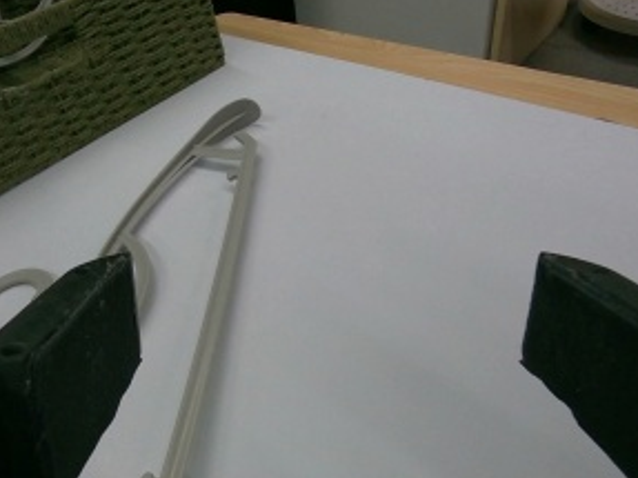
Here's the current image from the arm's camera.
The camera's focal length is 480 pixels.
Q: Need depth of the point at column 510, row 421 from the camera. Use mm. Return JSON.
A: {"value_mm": 224}
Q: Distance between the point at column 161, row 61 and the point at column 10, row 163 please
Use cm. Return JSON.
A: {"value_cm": 17}
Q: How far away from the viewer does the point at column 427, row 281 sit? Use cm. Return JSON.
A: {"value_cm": 29}
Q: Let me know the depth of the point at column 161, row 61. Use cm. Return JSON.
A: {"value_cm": 47}
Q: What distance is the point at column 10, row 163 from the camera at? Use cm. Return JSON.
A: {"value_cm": 40}
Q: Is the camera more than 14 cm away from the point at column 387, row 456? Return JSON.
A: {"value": true}
